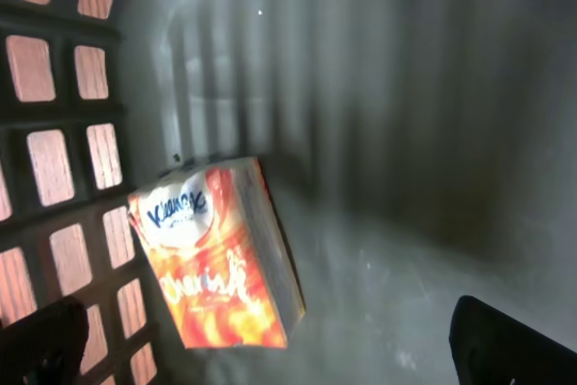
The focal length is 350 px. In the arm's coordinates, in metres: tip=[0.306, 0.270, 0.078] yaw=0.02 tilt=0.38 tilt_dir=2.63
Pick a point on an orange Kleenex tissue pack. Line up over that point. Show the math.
Orange Kleenex tissue pack: at (219, 257)
Going straight down, the gripper lands at: (306, 237)
Error right in the image ≈ -0.026 m
Error up in the image ≈ 0.002 m
Image right, in the arm's axes = (cos(yaw), sin(yaw)) = (cos(0.02), sin(0.02)) = (1.000, 0.020)
Image up, in the arm's axes = (-sin(yaw), cos(yaw)) = (-0.020, 1.000)
Move = error right × image right + error up × image up = -0.026 × (1.000, 0.020) + 0.002 × (-0.020, 1.000) = (-0.026, 0.001) m
Goal = tip + move = (0.306, 0.270) + (-0.026, 0.001) = (0.280, 0.271) m
Length of the move = √((-0.026)² + 0.001²) = 0.026 m
Lined up before moving (within 0.02 m)? 0.026 ≥ 0.02, so no
